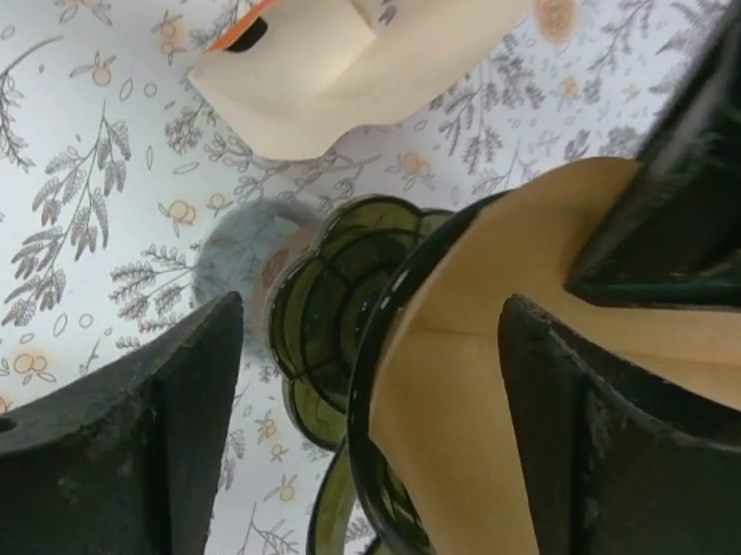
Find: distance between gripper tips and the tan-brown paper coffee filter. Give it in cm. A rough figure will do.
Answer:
4 centimetres
